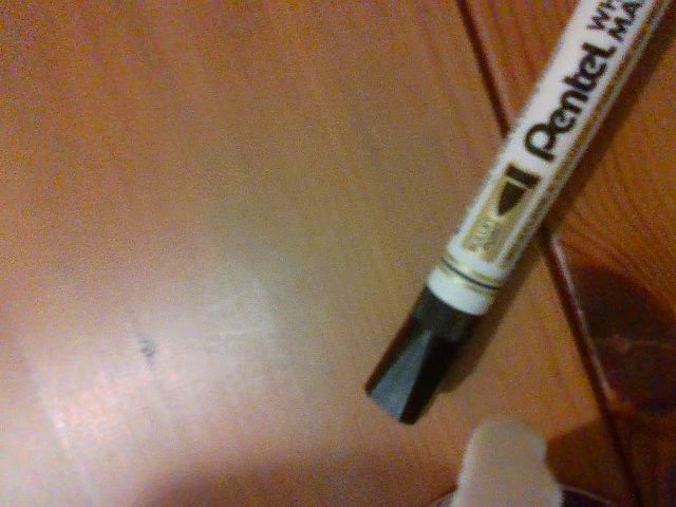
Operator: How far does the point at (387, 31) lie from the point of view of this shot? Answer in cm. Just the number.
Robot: 9.5
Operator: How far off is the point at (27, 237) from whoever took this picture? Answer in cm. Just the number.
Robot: 10.7
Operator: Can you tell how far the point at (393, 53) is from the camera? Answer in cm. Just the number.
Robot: 9.5
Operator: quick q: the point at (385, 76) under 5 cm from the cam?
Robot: No
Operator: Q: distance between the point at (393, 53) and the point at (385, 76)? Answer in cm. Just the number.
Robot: 0.9
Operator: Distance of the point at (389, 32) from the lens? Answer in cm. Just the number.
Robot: 9.5
